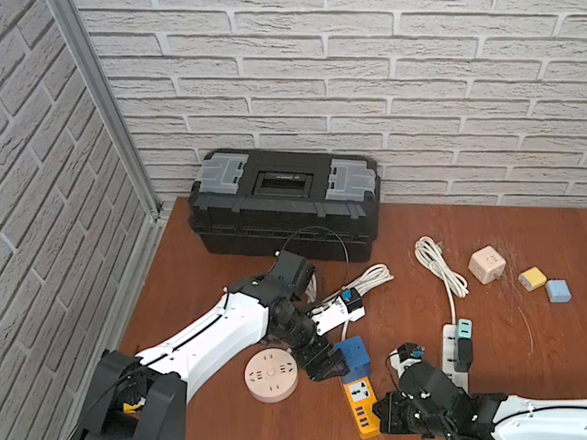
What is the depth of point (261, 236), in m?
1.04
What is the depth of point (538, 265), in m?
1.10
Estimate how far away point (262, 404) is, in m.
0.91
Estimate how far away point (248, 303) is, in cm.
61.9
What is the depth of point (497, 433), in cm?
60.6
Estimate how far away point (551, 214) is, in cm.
123.5
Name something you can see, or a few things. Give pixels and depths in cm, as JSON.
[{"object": "black plastic toolbox", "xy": [304, 205], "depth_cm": 99.8}]
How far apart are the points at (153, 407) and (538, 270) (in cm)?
87.9
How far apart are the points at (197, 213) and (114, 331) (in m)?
0.33
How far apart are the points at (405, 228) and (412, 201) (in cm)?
9.3
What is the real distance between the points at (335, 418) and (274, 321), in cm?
32.5
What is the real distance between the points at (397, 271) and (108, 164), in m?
0.70
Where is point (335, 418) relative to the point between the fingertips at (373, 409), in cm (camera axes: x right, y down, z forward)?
-6.9, 2.5, 2.7
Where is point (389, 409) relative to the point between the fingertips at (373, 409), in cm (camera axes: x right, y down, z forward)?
2.3, -3.3, -10.3
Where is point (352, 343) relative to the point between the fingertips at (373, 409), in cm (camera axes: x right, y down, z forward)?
-3.8, -11.5, 2.9
